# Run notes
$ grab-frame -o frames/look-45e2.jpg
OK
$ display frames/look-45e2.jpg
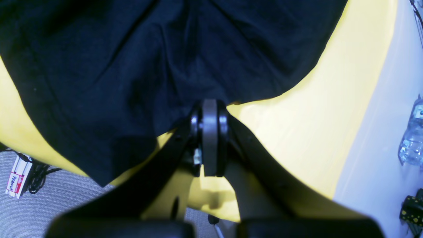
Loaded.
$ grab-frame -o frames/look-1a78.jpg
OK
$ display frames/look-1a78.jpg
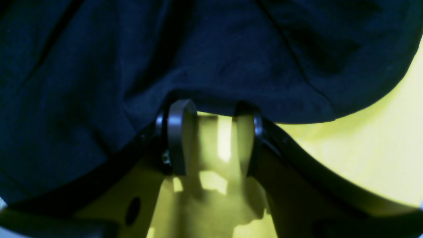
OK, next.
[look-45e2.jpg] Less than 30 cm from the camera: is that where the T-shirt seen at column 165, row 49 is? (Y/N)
Y.
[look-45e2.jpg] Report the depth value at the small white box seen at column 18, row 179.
71.3 cm.
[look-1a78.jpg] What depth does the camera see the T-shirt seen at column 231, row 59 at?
12.6 cm.
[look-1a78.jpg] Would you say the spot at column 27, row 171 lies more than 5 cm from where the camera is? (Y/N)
Y.
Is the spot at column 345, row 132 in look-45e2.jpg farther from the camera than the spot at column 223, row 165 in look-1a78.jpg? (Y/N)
Y.
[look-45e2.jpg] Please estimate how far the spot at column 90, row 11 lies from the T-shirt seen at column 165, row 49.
6.3 cm.
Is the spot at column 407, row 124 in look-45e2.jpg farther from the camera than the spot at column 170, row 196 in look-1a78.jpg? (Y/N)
Y.
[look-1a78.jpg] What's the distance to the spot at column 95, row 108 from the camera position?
11.2 cm.
